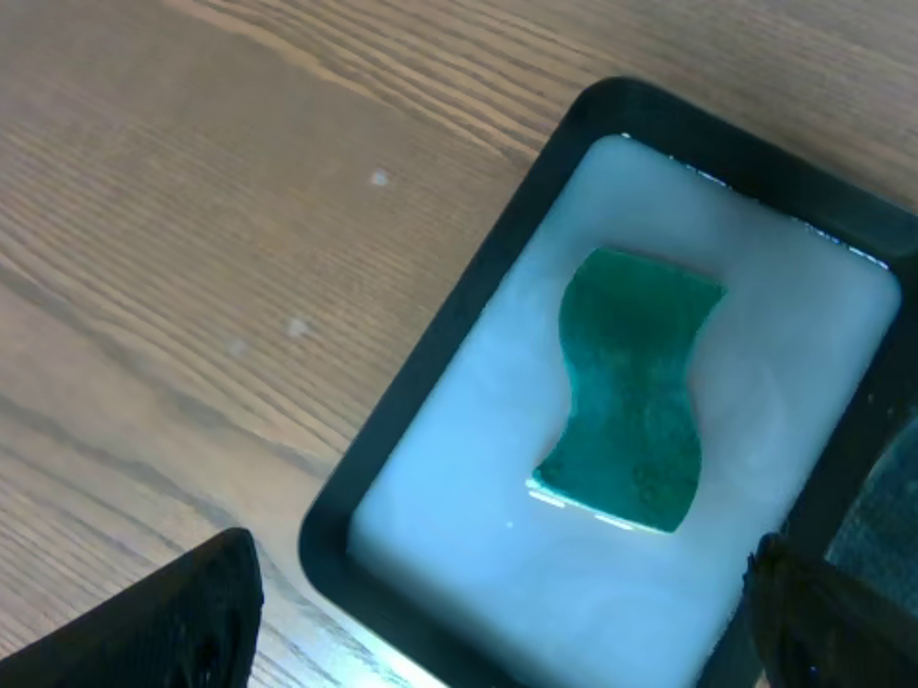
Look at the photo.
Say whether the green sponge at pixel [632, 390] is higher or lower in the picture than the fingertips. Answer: higher
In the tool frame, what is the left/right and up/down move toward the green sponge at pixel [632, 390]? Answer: 5.5 cm right and 6.4 cm down
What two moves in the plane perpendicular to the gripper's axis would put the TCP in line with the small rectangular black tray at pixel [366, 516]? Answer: 6.5 cm left and 13.1 cm down
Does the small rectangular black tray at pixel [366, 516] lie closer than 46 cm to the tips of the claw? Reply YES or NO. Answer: YES
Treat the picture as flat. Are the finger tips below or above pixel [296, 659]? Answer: above
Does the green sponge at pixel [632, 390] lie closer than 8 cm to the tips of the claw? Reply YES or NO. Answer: NO
